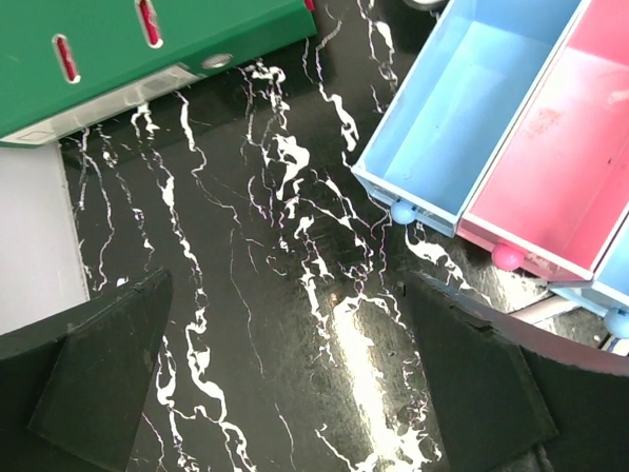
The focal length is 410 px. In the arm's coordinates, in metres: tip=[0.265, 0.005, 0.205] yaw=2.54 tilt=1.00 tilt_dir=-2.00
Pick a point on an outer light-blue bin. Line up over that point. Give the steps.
Outer light-blue bin: at (489, 47)
Where the gripper would land: (354, 273)
Offset right in the picture ≈ 0.110 m
Offset up in the picture ≈ 0.180 m
Picture right, in the arm's axes = (cos(yaw), sin(yaw)) = (cos(2.54), sin(2.54)) = (-0.824, 0.566)
Picture up, in the arm's axes = (-sin(yaw), cos(yaw)) = (-0.566, -0.824)
Move = offset right × picture right + offset up × picture up = 0.110 × (-0.824, 0.566) + 0.180 × (-0.566, -0.824) = (-0.193, -0.086) m
Goal = tip + move = (0.265, 0.005) + (-0.193, -0.086) = (0.072, -0.081) m
Length of the move = √((-0.193)² + (-0.086)²) = 0.211 m
Lined up to begin with (within 0.02 m)? 0.211 ≥ 0.02, so no
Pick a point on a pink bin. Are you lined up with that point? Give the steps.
Pink bin: at (548, 208)
Where the gripper would land: (354, 273)
Offset right in the picture ≈ 0.144 m
Offset up in the picture ≈ 0.049 m
Picture right, in the arm's axes = (cos(yaw), sin(yaw)) = (cos(2.54), sin(2.54)) = (-0.824, 0.566)
Picture up, in the arm's axes = (-sin(yaw), cos(yaw)) = (-0.566, -0.824)
Move = offset right × picture right + offset up × picture up = 0.144 × (-0.824, 0.566) + 0.049 × (-0.566, -0.824) = (-0.146, 0.041) m
Goal = tip + move = (0.265, 0.005) + (-0.146, 0.041) = (0.119, 0.046) m
Length of the move = √((-0.146)² + 0.041²) = 0.152 m
Lined up (within 0.02 m)? 0.152 ≥ 0.02, so no
